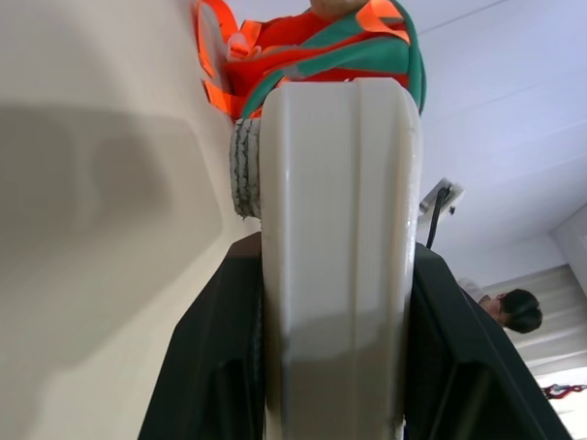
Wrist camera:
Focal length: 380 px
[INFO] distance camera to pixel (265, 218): 0.068 metres
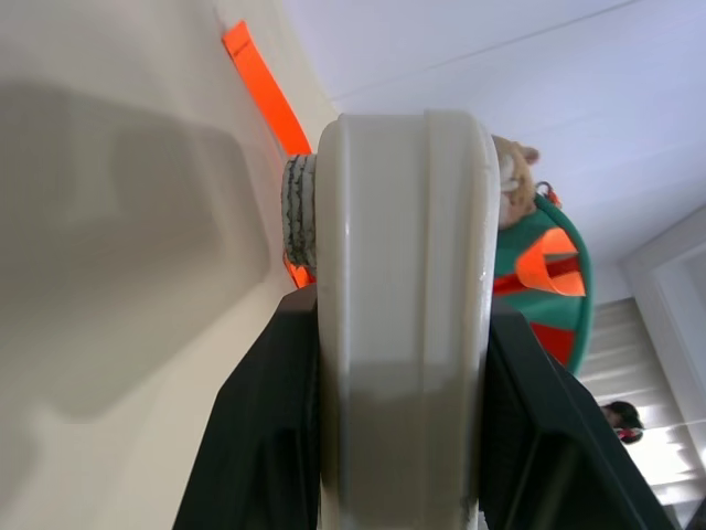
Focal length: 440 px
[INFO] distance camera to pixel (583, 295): 0.332 metres
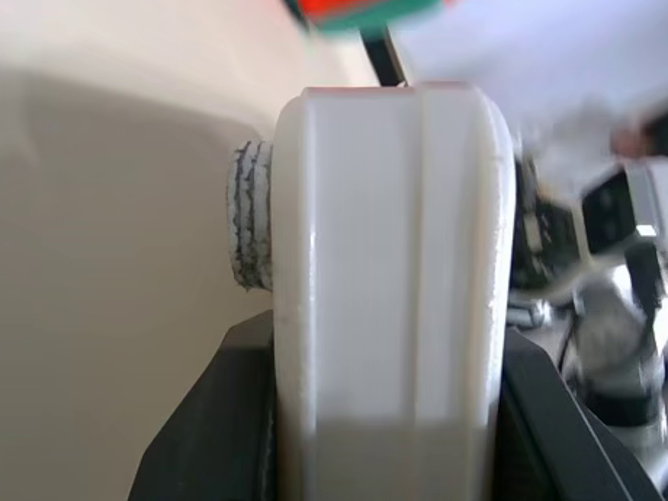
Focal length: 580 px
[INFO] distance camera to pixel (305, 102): 0.064 metres
